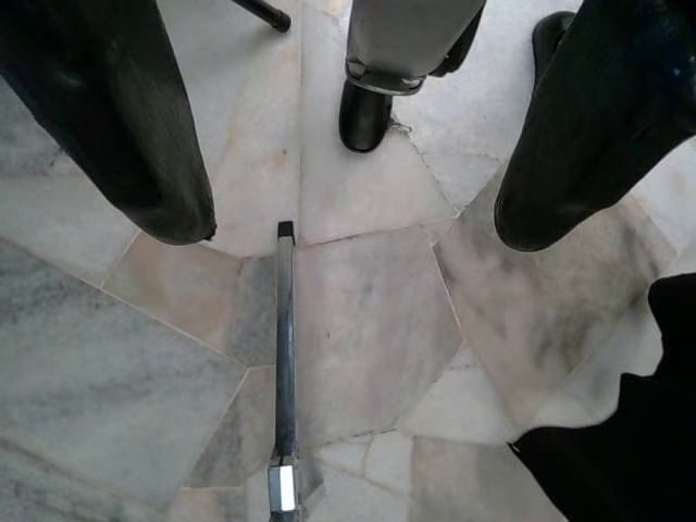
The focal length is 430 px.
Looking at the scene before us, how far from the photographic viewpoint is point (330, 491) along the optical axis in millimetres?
688

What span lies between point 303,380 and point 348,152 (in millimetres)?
346

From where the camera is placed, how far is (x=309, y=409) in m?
0.669

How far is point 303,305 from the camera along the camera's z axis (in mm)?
648

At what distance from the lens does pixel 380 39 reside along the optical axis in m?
0.261

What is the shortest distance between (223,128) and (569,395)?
2.185ft

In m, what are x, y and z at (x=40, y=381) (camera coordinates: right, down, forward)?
(-0.461, 0.167, 0.646)

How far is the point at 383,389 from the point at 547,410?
26.7 cm

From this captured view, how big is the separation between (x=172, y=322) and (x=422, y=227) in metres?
0.397

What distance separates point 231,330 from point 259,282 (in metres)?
0.085

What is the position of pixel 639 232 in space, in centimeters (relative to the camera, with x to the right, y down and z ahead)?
(44.6, -5.8, 65.6)

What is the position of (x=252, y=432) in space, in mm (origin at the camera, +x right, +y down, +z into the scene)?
(-147, 252, 670)

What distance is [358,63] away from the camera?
0.328 m

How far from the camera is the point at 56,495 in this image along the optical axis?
672mm

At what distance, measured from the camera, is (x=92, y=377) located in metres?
0.650

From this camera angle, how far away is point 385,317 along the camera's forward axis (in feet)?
2.151

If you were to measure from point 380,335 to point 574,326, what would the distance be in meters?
0.305

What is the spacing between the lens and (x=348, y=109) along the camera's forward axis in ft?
1.878
